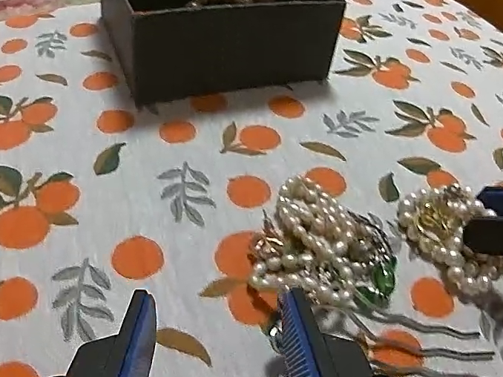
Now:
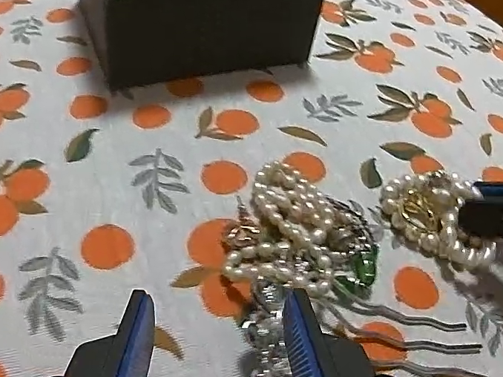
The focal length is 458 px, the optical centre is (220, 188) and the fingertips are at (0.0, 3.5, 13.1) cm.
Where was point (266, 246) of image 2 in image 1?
[290, 257]
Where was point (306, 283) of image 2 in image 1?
[330, 292]
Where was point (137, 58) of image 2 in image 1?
[163, 74]
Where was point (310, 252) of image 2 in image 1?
[332, 264]
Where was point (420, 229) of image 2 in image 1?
[433, 242]
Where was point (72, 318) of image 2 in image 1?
[104, 326]
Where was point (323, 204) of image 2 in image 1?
[344, 217]
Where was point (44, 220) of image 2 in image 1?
[75, 231]
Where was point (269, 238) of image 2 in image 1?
[293, 250]
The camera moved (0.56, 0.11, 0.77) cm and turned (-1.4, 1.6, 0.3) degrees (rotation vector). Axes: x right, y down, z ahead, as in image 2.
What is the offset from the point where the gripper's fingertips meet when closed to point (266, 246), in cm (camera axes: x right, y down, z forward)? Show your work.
In image 1: (290, 257)
Lens distortion: too large to triangulate
Estimated depth ≈ 17.4 cm
Right of the camera = (x − centre x) × depth / focal length = (266 − 220) × 17.4 / 458 = 1.7 cm
Down from the camera = (y − centre y) × depth / focal length = (246 − 188) × 17.4 / 458 = 2.2 cm
Offset = (right, down, depth) − fingertips = (1.7, 2.2, 17.4) − (0.0, 3.5, 13.1) = (1.7, -1.3, 4.3) cm
Between the fingers? no
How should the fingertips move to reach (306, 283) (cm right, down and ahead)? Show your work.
In image 1: (330, 292)
Lens distortion: too large to triangulate
Estimated depth ≈ 16.1 cm
Right of the camera = (x − centre x) × depth / focal length = (306 − 220) × 16.1 / 458 = 3.0 cm
Down from the camera = (y − centre y) × depth / focal length = (283 − 188) × 16.1 / 458 = 3.3 cm
Offset = (right, down, depth) − fingertips = (3.0, 3.3, 16.1) − (0.0, 3.5, 13.1) = (3.0, -0.2, 3.0) cm
Between the fingers? no
